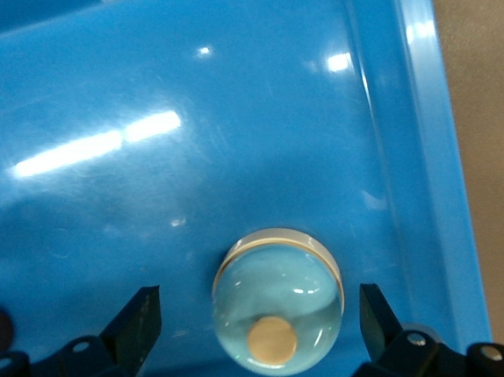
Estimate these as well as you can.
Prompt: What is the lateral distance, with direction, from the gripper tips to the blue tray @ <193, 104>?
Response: left 32 mm

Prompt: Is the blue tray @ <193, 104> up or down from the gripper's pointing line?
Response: up

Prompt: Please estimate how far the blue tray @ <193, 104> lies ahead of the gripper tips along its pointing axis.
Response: roughly 11 mm

